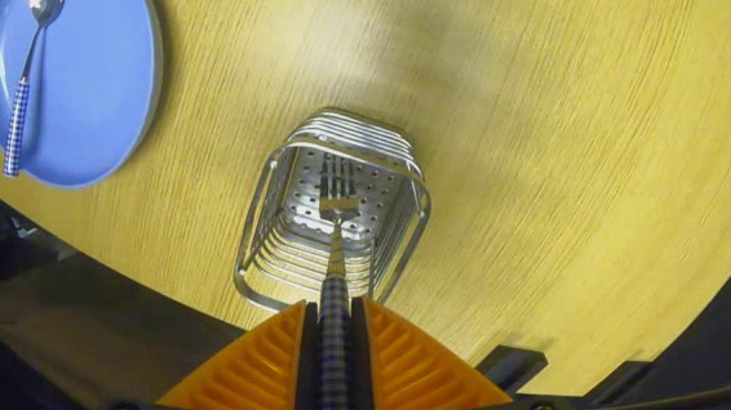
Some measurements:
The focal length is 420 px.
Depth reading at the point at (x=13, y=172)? 0.255 m
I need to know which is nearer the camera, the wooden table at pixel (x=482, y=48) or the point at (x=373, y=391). the point at (x=373, y=391)
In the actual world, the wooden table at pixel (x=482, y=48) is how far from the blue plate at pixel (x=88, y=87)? 0.286 m
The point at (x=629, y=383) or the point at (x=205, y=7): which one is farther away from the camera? the point at (x=629, y=383)
